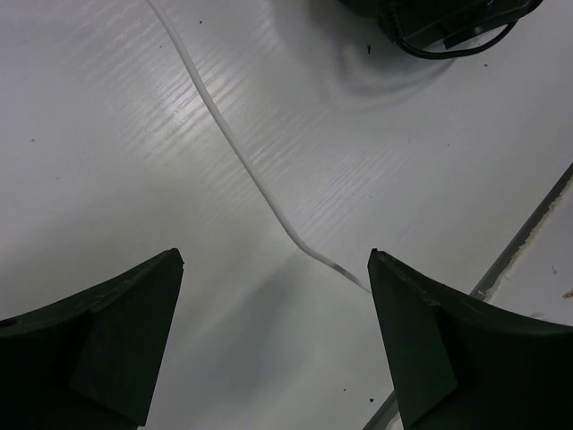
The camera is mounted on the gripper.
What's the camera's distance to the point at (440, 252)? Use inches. Approximately 9.8 inches
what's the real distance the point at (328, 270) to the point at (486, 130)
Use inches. Approximately 6.2 inches
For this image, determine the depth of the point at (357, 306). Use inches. Approximately 8.9 inches
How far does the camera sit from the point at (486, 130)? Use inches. Approximately 10.0 inches
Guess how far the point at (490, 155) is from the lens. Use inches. Approximately 10.2 inches
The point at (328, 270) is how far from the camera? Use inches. Approximately 8.5 inches
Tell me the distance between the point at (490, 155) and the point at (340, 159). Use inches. Approximately 5.0 inches
